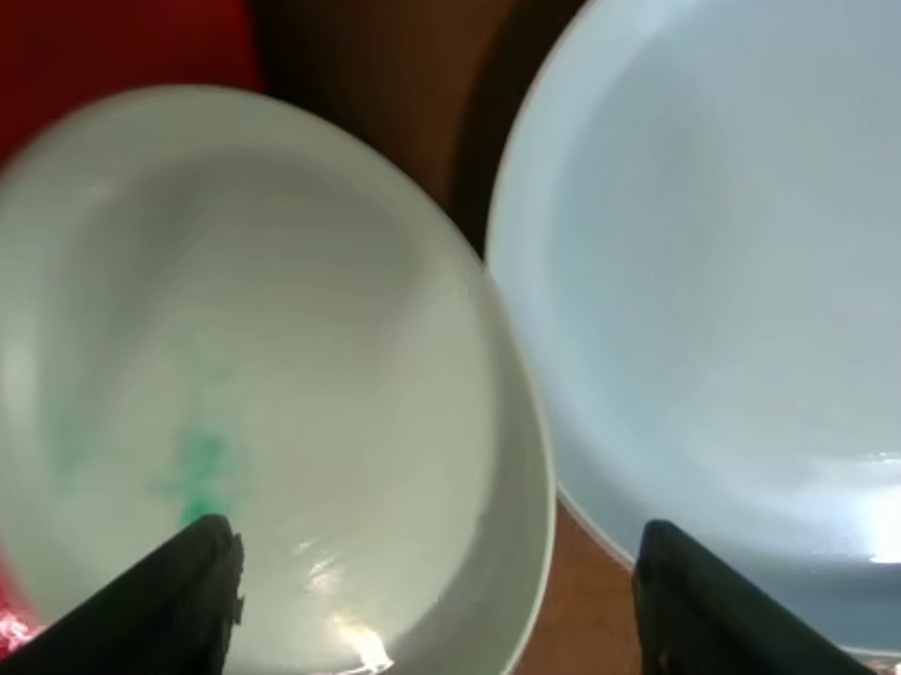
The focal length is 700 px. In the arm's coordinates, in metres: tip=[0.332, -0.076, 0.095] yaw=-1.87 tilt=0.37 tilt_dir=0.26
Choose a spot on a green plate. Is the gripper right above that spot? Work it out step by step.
Green plate: at (246, 387)
Spot straight below the gripper: (503, 388)
Error right in the image ≈ -0.078 m
Error up in the image ≈ -0.006 m
Image right, in the arm's axes = (cos(yaw), sin(yaw)) = (cos(-1.87), sin(-1.87)) = (-0.295, -0.956)
Image up, in the arm's axes = (-sin(yaw), cos(yaw)) = (0.956, -0.295)
Move = error right × image right + error up × image up = -0.078 × (-0.295, -0.956) + (-0.006) × (0.956, -0.295) = (0.017, 0.076) m
New position = tip + move = (0.332, -0.076) + (0.017, 0.076) = (0.349, 0.000) m
Length of the move = √(0.017² + 0.076²) = 0.078 m
Lined up (within 0.02 m)? 0.078 ≥ 0.02, so no
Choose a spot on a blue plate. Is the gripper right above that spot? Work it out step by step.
Blue plate: at (826, 236)
Spot straight below the gripper: (503, 388)
Error right in the image ≈ 0.079 m
Error up in the image ≈ 0.041 m
Image right, in the arm's axes = (cos(yaw), sin(yaw)) = (cos(-1.87), sin(-1.87)) = (-0.295, -0.956)
Image up, in the arm's axes = (-sin(yaw), cos(yaw)) = (0.956, -0.295)
Move = error right × image right + error up × image up = 0.079 × (-0.295, -0.956) + 0.041 × (0.956, -0.295) = (0.016, -0.088) m
New position = tip + move = (0.332, -0.076) + (0.016, -0.088) = (0.348, -0.164) m
Length of the move = √(0.016² + (-0.088)²) = 0.089 m
Lined up (within 0.02 m)? 0.089 ≥ 0.02, so no
